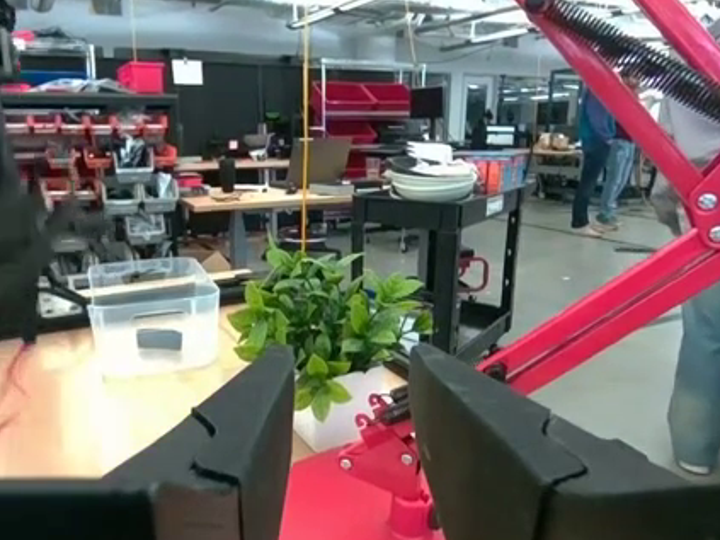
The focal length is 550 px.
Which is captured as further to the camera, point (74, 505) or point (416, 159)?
point (416, 159)

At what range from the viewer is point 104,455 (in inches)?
15.93

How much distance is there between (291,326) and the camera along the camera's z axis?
1.253ft

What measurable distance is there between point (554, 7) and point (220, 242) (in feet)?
8.576

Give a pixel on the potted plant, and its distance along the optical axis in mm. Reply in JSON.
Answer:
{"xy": [319, 331], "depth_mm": 394}

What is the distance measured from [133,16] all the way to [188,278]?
4.702 metres

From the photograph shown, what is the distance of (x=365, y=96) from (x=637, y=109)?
15.378ft

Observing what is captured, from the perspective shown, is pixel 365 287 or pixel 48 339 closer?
pixel 365 287

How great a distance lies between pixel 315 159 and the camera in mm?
2694

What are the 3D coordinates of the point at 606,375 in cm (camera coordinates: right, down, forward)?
(104.6, 45.4, 249.4)

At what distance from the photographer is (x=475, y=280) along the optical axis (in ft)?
9.716

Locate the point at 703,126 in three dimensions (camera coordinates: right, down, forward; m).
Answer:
(0.135, -0.057, 0.234)

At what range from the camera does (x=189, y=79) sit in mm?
4245

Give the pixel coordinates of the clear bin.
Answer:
(154, 317)

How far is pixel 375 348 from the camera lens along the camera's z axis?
0.395 m

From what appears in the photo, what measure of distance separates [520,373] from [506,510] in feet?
0.668

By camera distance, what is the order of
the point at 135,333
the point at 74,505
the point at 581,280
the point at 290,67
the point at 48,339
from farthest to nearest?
the point at 290,67 > the point at 581,280 > the point at 48,339 > the point at 135,333 > the point at 74,505

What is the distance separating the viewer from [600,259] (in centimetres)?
397.5

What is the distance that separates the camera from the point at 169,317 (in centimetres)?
56.0
